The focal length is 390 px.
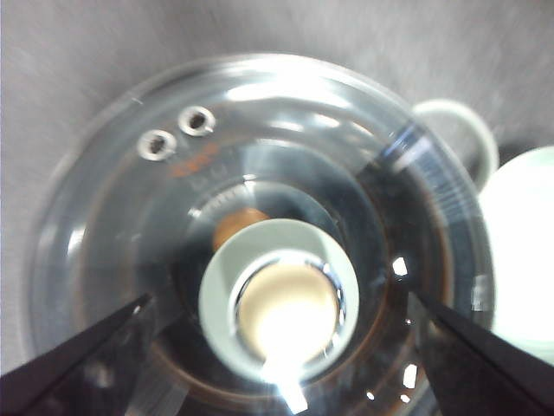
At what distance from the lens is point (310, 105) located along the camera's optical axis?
0.225m

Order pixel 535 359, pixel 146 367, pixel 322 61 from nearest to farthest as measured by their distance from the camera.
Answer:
pixel 535 359 → pixel 146 367 → pixel 322 61

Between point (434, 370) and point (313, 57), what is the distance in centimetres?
31.2

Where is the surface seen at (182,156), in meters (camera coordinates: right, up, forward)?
(-0.063, 0.030, 0.235)

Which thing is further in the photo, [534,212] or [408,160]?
[534,212]

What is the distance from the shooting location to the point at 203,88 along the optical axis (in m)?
0.201

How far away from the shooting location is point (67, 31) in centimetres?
33.9

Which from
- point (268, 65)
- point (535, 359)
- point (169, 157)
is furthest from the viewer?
point (169, 157)

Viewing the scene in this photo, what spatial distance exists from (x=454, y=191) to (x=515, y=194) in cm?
19.0

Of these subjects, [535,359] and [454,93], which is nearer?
[535,359]

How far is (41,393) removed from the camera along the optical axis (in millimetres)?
73

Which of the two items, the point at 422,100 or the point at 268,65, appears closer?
the point at 268,65

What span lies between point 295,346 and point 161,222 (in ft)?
0.538

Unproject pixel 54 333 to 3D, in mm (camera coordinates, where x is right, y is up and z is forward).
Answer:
(-117, -63, 199)

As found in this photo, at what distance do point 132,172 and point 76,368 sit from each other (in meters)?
0.149

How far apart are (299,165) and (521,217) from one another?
0.754 feet

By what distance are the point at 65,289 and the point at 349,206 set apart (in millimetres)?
200

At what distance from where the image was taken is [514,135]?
381 millimetres

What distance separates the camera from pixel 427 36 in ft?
1.233

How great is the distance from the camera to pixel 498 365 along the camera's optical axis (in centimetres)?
8.2

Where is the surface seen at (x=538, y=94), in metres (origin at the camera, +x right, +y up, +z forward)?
(0.245, 0.111, 0.386)

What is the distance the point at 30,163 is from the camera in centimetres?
32.9

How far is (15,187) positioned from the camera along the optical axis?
327 mm
